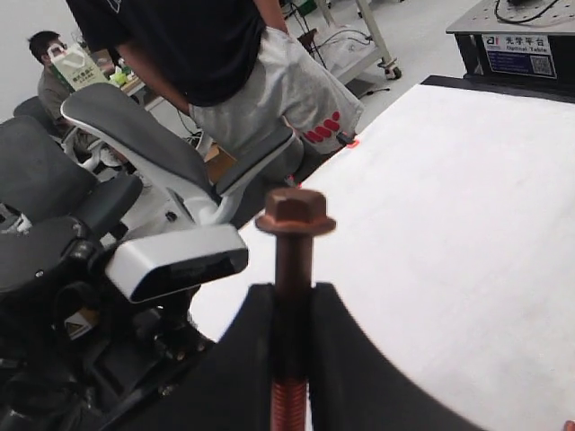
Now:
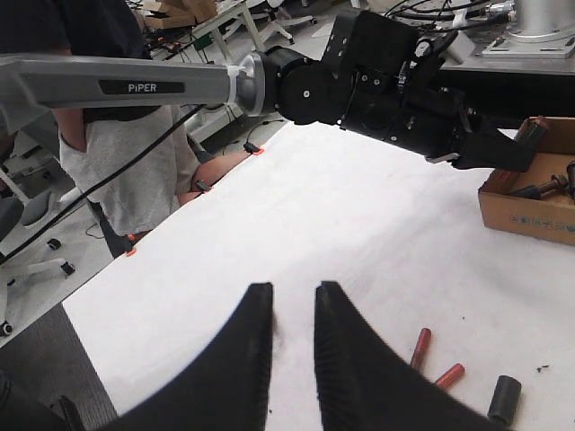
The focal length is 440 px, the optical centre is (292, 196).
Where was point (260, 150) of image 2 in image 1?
[354, 142]
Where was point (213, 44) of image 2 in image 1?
[317, 8]
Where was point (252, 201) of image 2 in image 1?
[341, 206]
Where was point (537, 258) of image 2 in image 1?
out of view
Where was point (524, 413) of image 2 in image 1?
out of view
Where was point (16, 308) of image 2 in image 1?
hidden
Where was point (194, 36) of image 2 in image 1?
[294, 4]
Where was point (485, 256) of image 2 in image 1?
out of view
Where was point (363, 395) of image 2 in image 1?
on the gripper
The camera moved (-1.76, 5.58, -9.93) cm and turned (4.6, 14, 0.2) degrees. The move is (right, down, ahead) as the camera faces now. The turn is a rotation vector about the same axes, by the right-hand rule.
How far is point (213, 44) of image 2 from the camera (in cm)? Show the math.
Same point in image 1: (317, 8)
Lens distortion: small
Without the rotation = (317, 8) rotated by (-4.6, -14, -0.2) degrees = (209, 46)
Parallax in x = 209 − 213 = -4 px, too small to triangulate
Depth by eye ≈ 297.2 cm
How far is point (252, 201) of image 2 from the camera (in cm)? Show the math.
Same point in image 1: (341, 206)
Lens distortion: small
Without the rotation = (341, 206) rotated by (-4.6, -14, -0.2) degrees = (233, 242)
Parallax in y = 242 − 201 = 41 px
Pixels from centre = 242 − 196 = 46 px
Depth = (focal length × move down − pixels from centre × move ahead) / parallax = (440 × 5.58 − 46 × (-9.93)) / 41 = (2455.2 − (-456.78)) / 41 = 2911.98 / 41 = 71.0 cm
